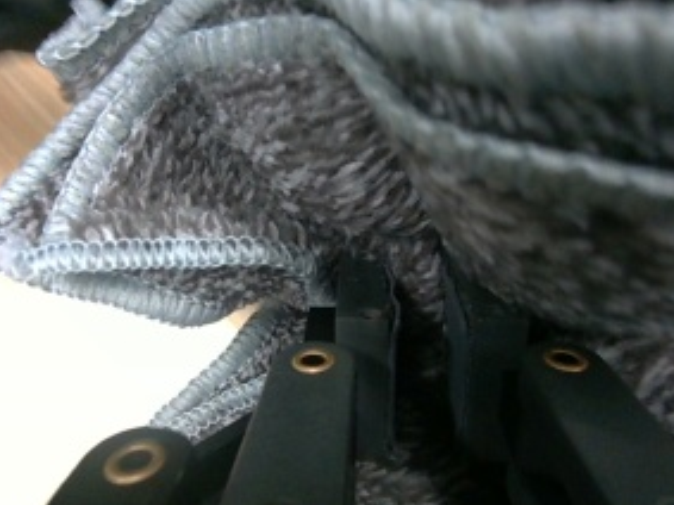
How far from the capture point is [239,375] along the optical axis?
105mm

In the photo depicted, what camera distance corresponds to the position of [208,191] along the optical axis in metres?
0.10

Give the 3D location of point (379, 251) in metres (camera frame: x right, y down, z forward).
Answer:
(0.008, 0.000, 0.097)

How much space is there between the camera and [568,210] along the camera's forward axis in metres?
0.06

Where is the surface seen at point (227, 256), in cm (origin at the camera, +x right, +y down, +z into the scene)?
(-2.0, 0.1, 9.5)

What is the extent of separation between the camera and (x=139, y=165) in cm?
8.9

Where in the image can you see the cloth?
[337, 139]

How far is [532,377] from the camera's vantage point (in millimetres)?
67

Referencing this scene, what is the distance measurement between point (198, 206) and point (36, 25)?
4.1cm

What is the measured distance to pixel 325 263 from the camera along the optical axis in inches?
4.12

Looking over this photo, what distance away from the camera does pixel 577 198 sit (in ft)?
0.19

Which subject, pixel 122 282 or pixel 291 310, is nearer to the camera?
pixel 122 282

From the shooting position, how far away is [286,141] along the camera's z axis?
0.289 feet

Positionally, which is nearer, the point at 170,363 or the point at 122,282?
the point at 122,282

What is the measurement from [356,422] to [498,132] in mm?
39

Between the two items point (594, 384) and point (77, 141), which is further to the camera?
point (77, 141)

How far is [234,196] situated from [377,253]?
0.03 metres

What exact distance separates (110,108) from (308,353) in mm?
53
